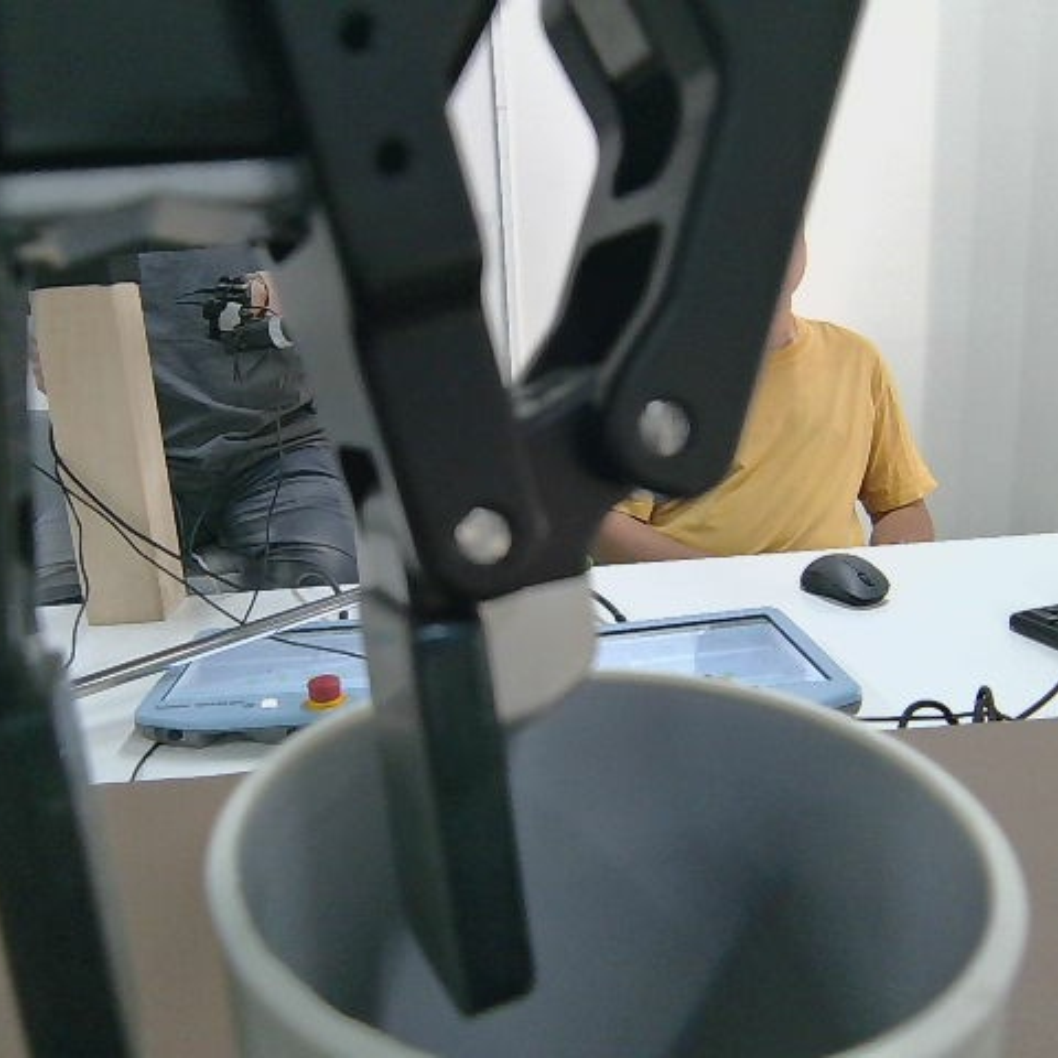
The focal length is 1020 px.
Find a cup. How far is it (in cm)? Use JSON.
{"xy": [761, 880], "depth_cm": 14.3}
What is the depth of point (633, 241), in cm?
10.9
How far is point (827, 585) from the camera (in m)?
1.14
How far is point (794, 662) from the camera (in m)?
0.91
